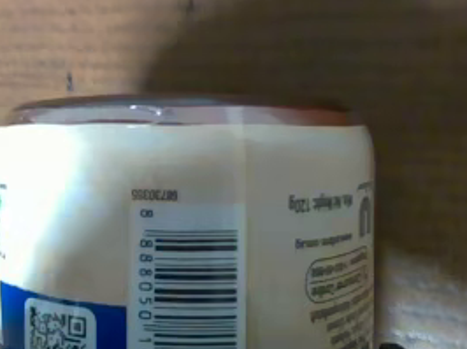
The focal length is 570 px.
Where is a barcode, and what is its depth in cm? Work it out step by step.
Location: (186, 334)
Opposite edges: (132, 323), (243, 323)
Span in the image = 243 - 132 = 111 px
True span ~ 1.5 cm
Depth = focal length * true span / span in the image = 570 * 1.5 / 111 = 7.7 cm
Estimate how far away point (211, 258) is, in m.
0.076
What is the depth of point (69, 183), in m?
0.079
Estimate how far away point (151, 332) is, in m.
0.077
